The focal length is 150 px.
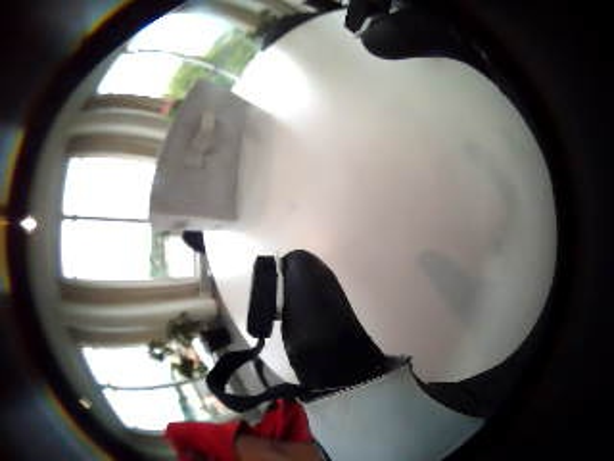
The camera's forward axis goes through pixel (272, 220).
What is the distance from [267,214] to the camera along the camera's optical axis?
0.648 ft

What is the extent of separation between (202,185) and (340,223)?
8.33 inches

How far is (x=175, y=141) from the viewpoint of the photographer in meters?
0.199

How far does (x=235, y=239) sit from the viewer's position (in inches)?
10.25

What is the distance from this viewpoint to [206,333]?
4.978ft

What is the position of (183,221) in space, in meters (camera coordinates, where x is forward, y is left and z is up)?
(0.236, 0.157, -0.002)

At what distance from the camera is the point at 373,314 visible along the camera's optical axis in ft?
0.296

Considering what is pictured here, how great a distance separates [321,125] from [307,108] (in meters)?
0.044

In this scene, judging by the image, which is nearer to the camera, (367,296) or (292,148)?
(367,296)

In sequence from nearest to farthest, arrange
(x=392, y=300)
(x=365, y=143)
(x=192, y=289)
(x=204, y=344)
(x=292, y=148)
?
(x=392, y=300)
(x=365, y=143)
(x=292, y=148)
(x=204, y=344)
(x=192, y=289)

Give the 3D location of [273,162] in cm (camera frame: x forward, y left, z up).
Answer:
(20.0, 0.0, 8.2)

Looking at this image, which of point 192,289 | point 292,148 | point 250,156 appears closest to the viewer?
point 292,148

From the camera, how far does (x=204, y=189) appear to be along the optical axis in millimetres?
228

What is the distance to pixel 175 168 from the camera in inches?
7.83

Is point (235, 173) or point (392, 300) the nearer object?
point (392, 300)

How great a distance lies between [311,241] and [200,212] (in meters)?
0.174

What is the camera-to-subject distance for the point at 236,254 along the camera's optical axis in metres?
0.251

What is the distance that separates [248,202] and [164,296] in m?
2.433

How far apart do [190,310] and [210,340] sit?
51.2 cm

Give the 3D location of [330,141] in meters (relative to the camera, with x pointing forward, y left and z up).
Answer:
(0.136, -0.059, 0.082)

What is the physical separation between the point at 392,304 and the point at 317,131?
181 mm

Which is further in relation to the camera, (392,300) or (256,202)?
(256,202)

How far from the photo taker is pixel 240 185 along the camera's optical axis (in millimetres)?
262
